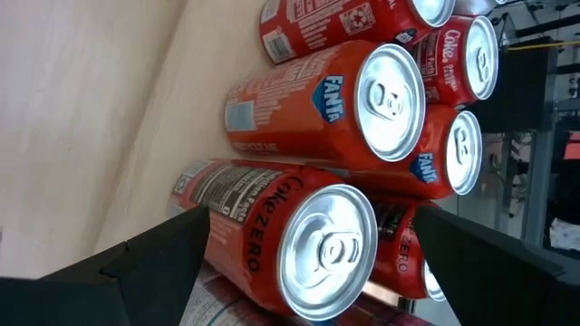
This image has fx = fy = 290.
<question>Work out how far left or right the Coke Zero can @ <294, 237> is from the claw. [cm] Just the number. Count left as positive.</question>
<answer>+0.8</answer>
